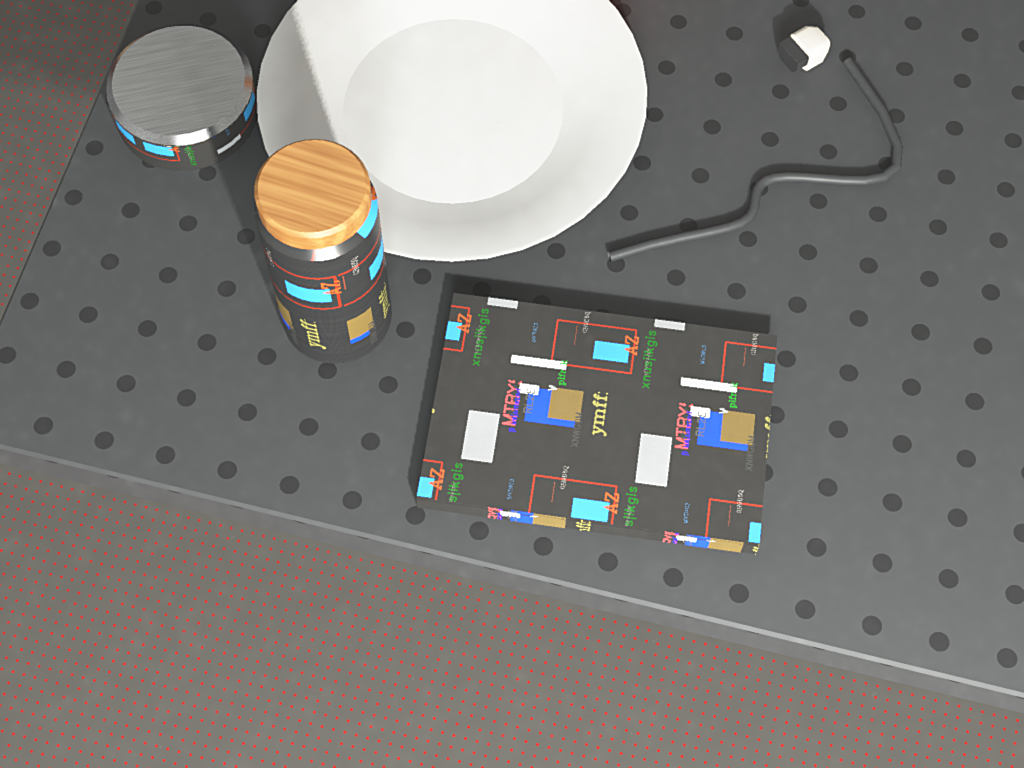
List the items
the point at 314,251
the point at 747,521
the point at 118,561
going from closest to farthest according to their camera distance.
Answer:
the point at 314,251 → the point at 747,521 → the point at 118,561

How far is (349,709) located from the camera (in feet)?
4.936

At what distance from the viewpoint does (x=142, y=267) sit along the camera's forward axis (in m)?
0.946

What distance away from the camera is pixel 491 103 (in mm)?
990

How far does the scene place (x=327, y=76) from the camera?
3.255 ft

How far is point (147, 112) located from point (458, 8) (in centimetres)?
20.4

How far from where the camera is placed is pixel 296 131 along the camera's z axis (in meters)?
0.968

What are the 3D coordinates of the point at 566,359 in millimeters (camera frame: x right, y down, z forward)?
(30, -14, 909)

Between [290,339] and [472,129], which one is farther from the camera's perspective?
[472,129]

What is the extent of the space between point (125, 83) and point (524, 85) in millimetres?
235

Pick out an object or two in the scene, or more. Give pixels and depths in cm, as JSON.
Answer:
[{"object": "can", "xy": [183, 97], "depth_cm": 95.3}, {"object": "plug", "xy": [804, 49], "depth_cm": 99.2}]

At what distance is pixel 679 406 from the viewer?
35.32 inches

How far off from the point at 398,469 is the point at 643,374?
14.4cm

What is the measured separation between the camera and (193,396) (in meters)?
0.912

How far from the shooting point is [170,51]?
38.06 inches

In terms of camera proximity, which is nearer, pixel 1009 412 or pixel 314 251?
pixel 314 251

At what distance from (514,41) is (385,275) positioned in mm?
211

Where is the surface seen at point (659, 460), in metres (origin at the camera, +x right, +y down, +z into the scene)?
(0.079, 0.041, 0.884)
